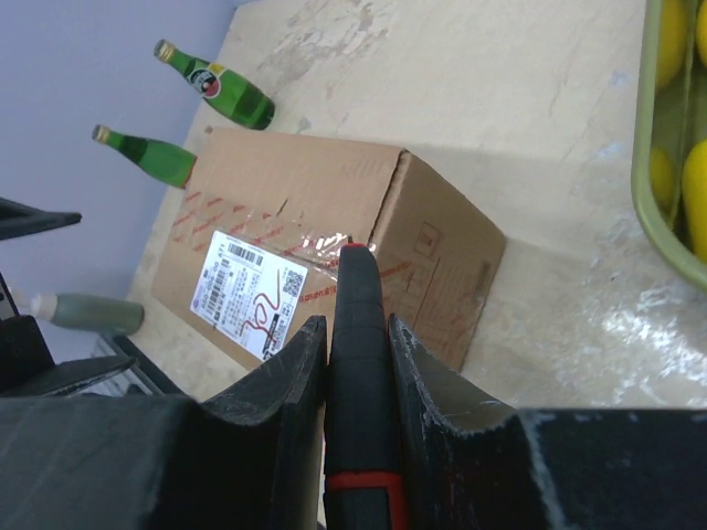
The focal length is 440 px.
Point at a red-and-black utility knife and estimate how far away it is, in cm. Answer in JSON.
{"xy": [365, 497], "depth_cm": 8.9}
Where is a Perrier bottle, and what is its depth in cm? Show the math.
Location: (229, 93)
Edge pixels: (203, 98), (223, 67)
Size in the image = sqrt((223 - 203)^2 + (98 - 67)^2) = 37 px
True size: about 5.3 cm
Distance = focal length * true size / size in the image = 440 * 5.3 / 37 = 63.0 cm
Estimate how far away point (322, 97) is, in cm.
64.3
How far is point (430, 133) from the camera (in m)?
0.51
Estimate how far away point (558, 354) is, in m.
0.37
